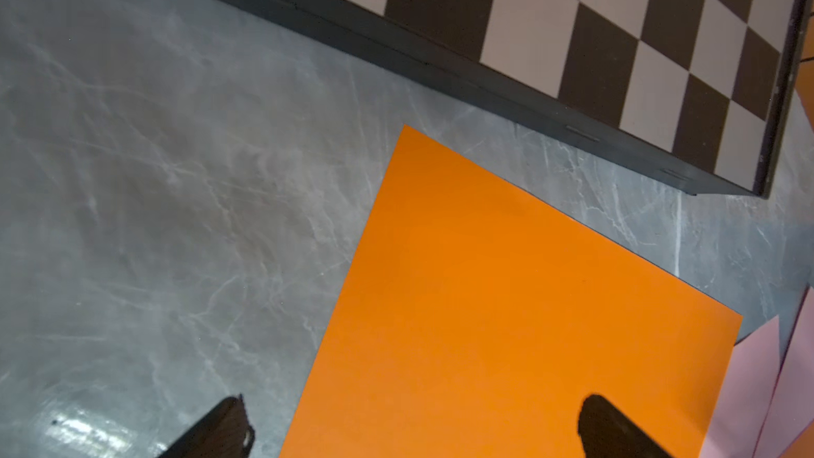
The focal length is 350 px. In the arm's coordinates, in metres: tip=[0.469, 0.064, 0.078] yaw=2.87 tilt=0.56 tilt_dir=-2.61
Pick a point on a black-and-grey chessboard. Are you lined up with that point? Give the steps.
Black-and-grey chessboard: at (576, 19)
Going straight down, the gripper lands at: (361, 334)
Error right in the image ≈ 0.073 m
Error up in the image ≈ 0.116 m
Image right, in the arm's axes = (cos(yaw), sin(yaw)) = (cos(2.87), sin(2.87)) = (-0.963, 0.268)
Image up, in the arm's axes = (-sin(yaw), cos(yaw)) = (-0.268, -0.963)
Move = error right × image right + error up × image up = 0.073 × (-0.963, 0.268) + 0.116 × (-0.268, -0.963) = (-0.101, -0.092) m
New position = tip + move = (0.469, 0.064) + (-0.101, -0.092) = (0.368, -0.028) m
Length of the move = √((-0.101)² + (-0.092)²) = 0.137 m
Lined up (within 0.02 m)? 0.137 ≥ 0.02, so no
